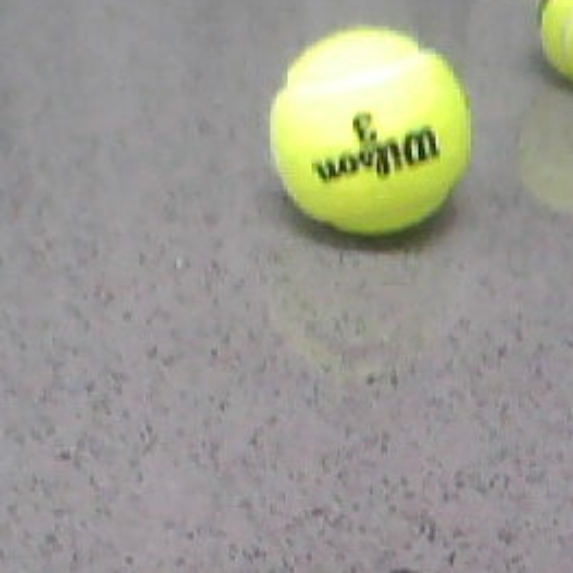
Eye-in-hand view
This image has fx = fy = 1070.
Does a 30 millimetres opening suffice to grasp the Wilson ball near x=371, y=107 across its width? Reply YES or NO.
NO
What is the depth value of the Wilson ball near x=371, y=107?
The camera sees the Wilson ball near x=371, y=107 at a depth of 356 millimetres.
